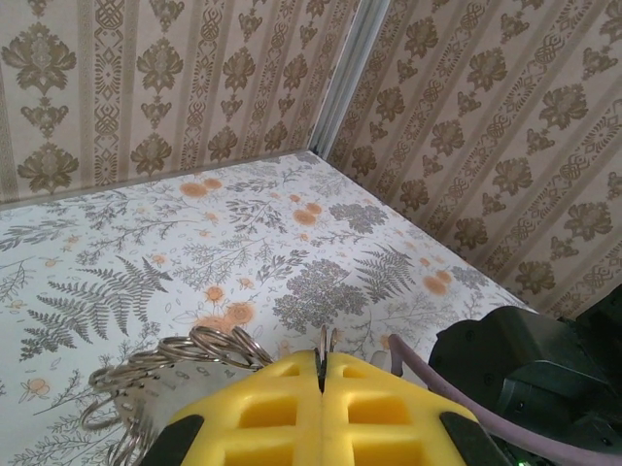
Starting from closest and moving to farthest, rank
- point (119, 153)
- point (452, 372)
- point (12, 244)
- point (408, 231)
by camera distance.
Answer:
point (452, 372), point (12, 244), point (119, 153), point (408, 231)

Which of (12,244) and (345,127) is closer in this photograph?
(12,244)

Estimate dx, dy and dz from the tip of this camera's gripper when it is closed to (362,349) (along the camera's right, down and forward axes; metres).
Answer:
(0.055, 0.105, 0.360)

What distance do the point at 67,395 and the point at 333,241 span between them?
402 mm

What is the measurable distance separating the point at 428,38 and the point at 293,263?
508 millimetres

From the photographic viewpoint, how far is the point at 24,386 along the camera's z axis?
30.2 centimetres

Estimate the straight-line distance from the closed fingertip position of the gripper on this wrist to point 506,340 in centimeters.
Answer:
13.8

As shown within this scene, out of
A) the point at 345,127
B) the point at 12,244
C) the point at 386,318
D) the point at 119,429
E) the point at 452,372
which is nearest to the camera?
the point at 452,372

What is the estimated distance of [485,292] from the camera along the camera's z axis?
64.4cm

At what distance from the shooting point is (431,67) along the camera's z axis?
2.363 feet

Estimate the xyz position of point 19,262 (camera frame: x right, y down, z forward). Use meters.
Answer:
(-0.305, 0.030, 0.388)

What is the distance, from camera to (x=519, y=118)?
0.65m

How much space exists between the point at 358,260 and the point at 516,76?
418 millimetres

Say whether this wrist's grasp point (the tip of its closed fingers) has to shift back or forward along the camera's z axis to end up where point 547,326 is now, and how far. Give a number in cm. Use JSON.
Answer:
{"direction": "forward", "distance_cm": 11.0}

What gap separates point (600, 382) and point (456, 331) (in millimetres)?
71

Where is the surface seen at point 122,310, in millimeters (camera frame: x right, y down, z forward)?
(-196, 78, 385)

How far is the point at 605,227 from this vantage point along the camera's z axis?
619 mm

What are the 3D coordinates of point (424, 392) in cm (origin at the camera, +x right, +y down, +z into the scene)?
(2.1, 3.0, 7.0)

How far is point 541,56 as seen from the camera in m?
0.61

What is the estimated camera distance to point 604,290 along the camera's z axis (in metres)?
0.65

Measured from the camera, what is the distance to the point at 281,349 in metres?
0.41

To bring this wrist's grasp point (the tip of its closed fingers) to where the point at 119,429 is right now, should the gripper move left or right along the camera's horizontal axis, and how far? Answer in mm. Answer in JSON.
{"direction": "left", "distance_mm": 159}

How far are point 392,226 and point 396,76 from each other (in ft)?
1.02

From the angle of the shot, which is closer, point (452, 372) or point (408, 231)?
point (452, 372)

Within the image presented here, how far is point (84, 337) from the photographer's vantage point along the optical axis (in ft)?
1.15

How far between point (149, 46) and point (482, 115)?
1.835ft
